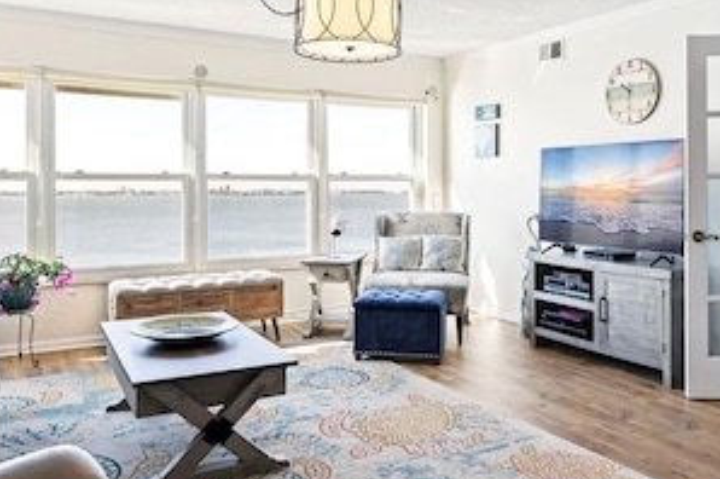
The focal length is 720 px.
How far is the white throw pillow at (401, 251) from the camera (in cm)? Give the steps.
Endpoints: (376, 253), (421, 253)
True size ~ 35.9 cm
Size in pixels = 421 - 376 = 45 px
Distance = focal length * true size / size in pixels = 720 * 35.9 / 45 = 574.4 cm
